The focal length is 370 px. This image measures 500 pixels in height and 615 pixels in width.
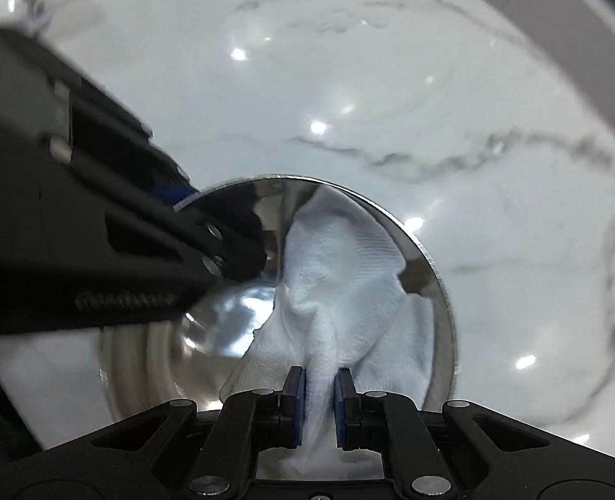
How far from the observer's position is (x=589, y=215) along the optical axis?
0.915ft

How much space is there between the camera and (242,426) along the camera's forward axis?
76 millimetres

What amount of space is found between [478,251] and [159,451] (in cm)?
23.2

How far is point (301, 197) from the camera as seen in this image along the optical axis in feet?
0.482

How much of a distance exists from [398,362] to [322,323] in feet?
0.105

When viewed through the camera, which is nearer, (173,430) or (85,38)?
(173,430)

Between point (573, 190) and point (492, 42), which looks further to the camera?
point (492, 42)

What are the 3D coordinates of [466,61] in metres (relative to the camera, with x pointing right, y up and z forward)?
(0.148, 0.183, 0.306)

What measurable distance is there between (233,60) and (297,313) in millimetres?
206

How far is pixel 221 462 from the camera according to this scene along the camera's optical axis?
0.197 feet

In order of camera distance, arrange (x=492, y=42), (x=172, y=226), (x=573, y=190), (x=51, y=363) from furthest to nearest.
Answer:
1. (x=492, y=42)
2. (x=573, y=190)
3. (x=51, y=363)
4. (x=172, y=226)

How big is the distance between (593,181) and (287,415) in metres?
0.372

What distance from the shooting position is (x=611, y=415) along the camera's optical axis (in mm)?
221

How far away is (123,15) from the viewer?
25.7 cm

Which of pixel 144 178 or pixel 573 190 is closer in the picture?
pixel 144 178

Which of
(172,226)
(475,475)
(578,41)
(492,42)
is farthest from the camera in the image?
(578,41)

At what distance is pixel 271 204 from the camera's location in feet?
0.482

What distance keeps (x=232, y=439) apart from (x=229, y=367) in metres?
0.082

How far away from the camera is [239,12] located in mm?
275

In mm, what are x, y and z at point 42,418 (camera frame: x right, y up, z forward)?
(-153, -91, 161)

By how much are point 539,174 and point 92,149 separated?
0.318m

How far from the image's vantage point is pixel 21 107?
0.236ft

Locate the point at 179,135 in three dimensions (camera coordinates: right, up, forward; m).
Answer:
(-0.082, 0.075, 0.227)
